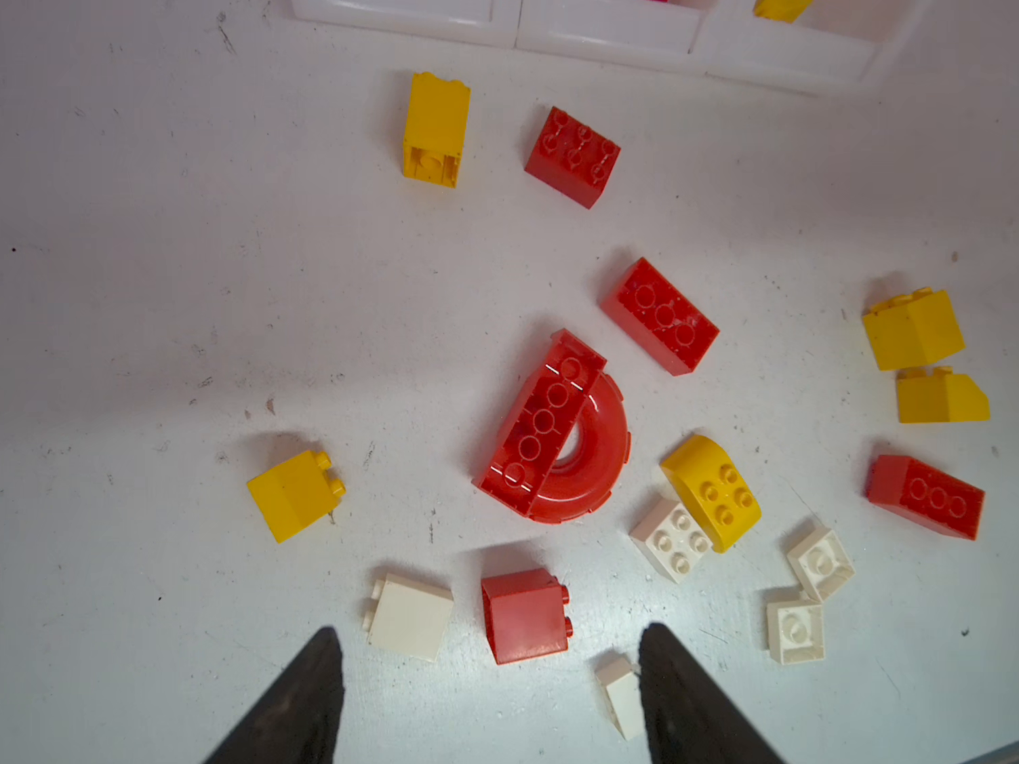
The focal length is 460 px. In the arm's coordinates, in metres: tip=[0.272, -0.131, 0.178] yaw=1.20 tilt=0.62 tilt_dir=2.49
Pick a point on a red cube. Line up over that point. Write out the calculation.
Red cube: pixel (524, 617)
Where the gripper would land: (427, 532)
Offset right in the picture ≈ 0.047 m
Offset up in the picture ≈ -0.038 m
Picture right, in the arm's axes = (cos(yaw), sin(yaw)) = (cos(1.20), sin(1.20)) = (0.362, 0.932)
Picture up, in the arm's axes = (-sin(yaw), cos(yaw)) = (-0.932, 0.362)
Move = offset right × picture right + offset up × picture up = 0.047 × (0.362, 0.932) + (-0.038) × (-0.932, 0.362) = (0.052, 0.030) m
New position = tip + move = (0.272, -0.131) + (0.052, 0.030) = (0.324, -0.101) m
Length of the move = √(0.052² + 0.030²) = 0.060 m
Lined up before moving (within 0.02 m)? 0.060 ≥ 0.02, so no
